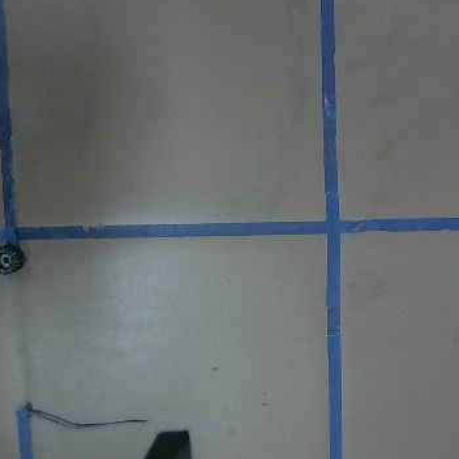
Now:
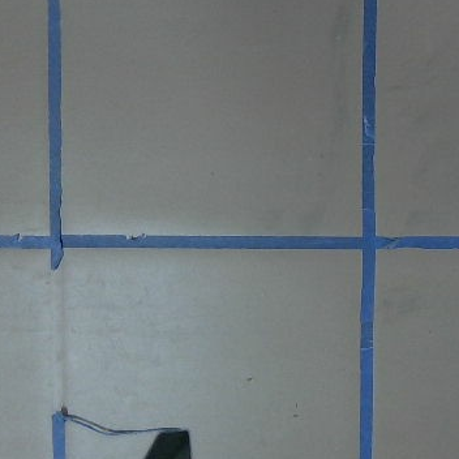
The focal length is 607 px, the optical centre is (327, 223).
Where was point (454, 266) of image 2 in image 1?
[421, 248]
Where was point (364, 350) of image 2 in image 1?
[331, 336]
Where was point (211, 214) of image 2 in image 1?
[170, 202]
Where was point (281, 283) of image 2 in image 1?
[244, 271]
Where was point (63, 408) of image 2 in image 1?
[27, 403]
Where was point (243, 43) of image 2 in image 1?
[196, 23]
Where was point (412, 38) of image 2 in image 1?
[372, 13]
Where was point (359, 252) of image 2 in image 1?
[324, 236]
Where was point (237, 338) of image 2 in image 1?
[202, 327]
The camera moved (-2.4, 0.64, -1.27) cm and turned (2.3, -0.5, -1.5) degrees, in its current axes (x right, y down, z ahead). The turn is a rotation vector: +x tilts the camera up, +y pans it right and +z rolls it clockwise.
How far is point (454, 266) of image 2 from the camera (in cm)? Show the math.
Match in image 1: (421, 248)
Lens distortion: small
With the camera's turn undone = (421, 248) rotated by (-2.3, 0.5, 1.5) degrees = (426, 275)
Shift in x = 426 - 454 = -28 px
Pixels from centre = 426 - 327 = 99 px
Depth = (focal length * move right - pixels from centre * move ahead) / shift = (607 * (-2.4) - 99 * (-1.27)) / (-28) = (-1456.8 - (-125.73)) / (-28) = -1331.07 / (-28) = 47.5 cm
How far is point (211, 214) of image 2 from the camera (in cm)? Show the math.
Match in image 1: (170, 202)
Lens distortion: small
With the camera's turn undone = (170, 202) rotated by (-2.3, 0.5, 1.5) degrees = (176, 222)
Shift in x = 176 - 211 = -35 px
Pixels from centre = 176 - 327 = -151 px
Depth = (focal length * move right - pixels from centre * move ahead) / shift = (607 * (-2.4) - (-151) * (-1.27)) / (-35) = (-1456.8 - 191.77) / (-35) = -1648.57 / (-35) = 47.1 cm
